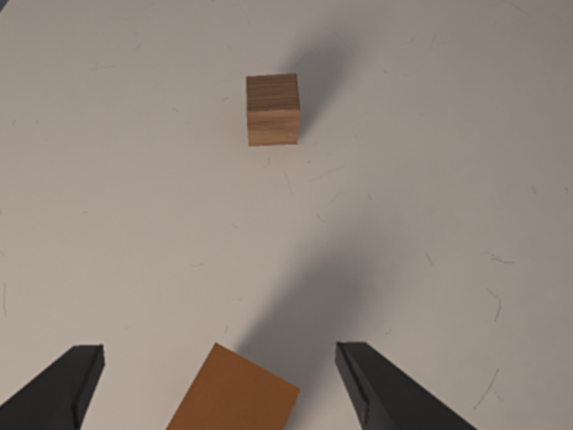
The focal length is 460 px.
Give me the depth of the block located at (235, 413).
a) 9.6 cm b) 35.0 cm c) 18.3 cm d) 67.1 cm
c)
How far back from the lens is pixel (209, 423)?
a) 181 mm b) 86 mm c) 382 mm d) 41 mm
a)
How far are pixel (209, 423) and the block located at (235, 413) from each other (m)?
0.011 m
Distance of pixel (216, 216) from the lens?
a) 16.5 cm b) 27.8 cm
b)
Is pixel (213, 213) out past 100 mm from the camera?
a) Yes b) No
a)
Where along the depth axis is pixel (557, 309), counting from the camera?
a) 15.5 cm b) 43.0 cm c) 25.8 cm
c)
